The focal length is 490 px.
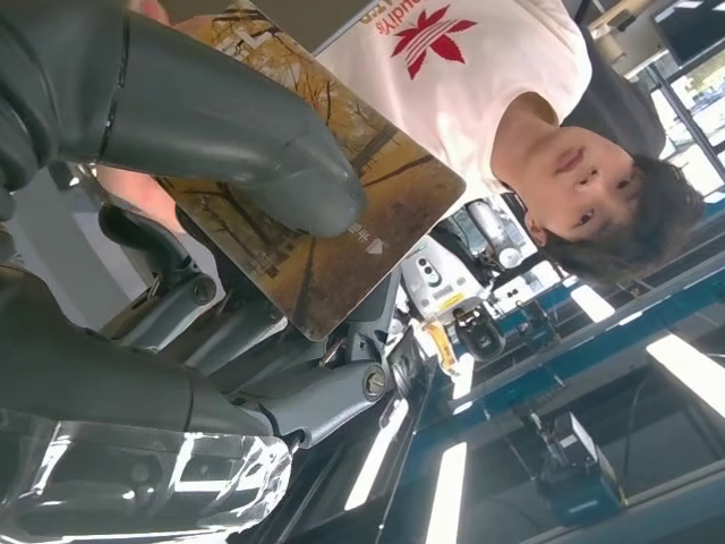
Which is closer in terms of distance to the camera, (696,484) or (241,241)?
(241,241)

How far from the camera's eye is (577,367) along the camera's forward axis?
2.865m

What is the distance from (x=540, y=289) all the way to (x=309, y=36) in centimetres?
408.9

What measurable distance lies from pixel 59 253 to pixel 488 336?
1555 mm

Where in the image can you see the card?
[332, 245]

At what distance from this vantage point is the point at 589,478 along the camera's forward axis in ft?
5.454

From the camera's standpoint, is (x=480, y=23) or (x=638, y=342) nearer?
(x=480, y=23)

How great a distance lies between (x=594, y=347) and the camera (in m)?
2.826

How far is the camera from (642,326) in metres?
2.744

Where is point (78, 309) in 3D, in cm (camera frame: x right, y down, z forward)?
(-86.1, 11.5, 144.1)

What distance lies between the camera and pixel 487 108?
27.54 inches

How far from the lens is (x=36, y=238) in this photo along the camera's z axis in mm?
1536

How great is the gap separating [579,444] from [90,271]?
1756 mm

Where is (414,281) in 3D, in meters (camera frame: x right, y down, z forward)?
(0.202, 0.039, 1.937)

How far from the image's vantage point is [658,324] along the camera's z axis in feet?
8.936

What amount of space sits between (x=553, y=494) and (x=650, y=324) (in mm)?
1477

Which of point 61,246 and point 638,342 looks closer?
point 61,246

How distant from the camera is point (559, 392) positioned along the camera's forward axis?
2912 mm
